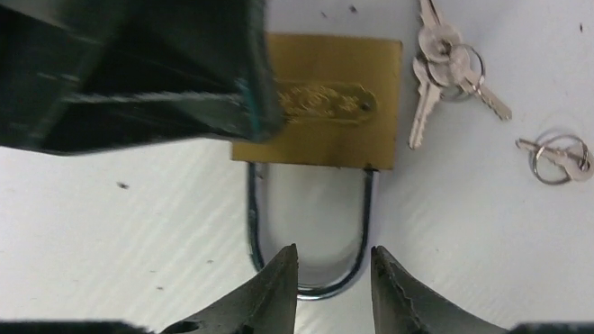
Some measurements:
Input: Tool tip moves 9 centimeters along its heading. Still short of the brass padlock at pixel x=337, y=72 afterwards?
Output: nope
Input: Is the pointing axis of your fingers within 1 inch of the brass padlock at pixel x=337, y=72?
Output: nope
